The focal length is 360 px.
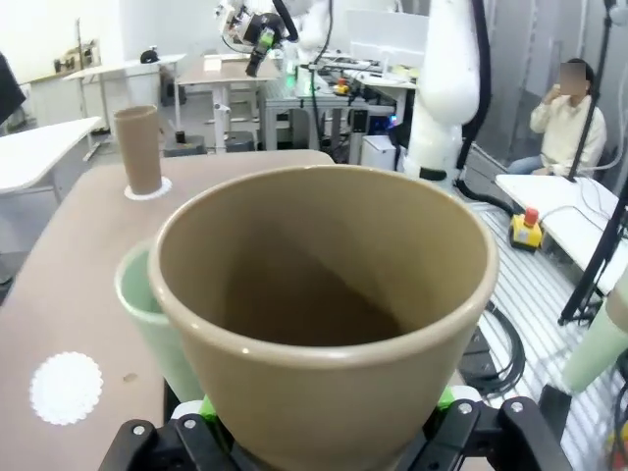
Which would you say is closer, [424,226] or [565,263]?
[424,226]

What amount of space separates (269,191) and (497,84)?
12.994 ft

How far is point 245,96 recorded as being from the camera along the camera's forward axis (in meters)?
4.172

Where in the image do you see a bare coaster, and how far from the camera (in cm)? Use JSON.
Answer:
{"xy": [66, 388], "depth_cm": 29.5}

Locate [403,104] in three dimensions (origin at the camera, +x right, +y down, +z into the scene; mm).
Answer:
(594, -874, 2176)

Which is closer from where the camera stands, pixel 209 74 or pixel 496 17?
pixel 209 74

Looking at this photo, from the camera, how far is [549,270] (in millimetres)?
744

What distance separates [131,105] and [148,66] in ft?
1.466

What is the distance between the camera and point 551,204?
872 millimetres

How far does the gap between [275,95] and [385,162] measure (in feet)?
2.537

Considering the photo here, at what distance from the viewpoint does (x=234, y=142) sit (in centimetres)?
218.0

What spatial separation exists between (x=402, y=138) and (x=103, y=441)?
6.867 ft

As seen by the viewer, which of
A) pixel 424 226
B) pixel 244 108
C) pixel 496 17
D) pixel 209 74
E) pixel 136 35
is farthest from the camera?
pixel 244 108

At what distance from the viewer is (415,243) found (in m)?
0.105

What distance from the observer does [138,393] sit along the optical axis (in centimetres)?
31.0

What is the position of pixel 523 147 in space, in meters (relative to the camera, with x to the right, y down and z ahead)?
(2.069, -0.884, 3.001)

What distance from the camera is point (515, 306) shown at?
64.4cm

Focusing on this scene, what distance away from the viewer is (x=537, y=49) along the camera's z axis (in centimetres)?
246.2
